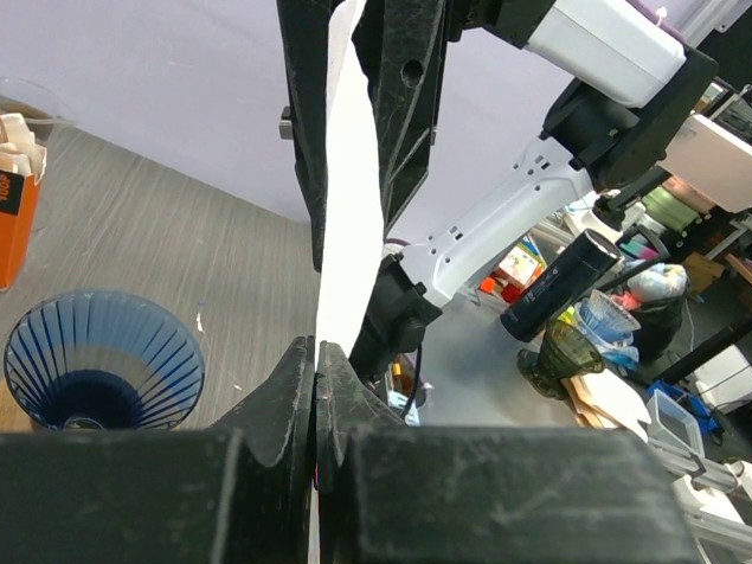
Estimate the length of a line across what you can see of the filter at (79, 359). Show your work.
Physical size ≈ 9.5 cm
Edge pixels: (4, 360), (203, 358)
Apparent size = sqrt((203 - 4)^2 + (360 - 358)^2) = 199 px
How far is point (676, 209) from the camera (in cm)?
380.3
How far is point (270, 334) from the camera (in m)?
0.611
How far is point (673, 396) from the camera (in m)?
3.090
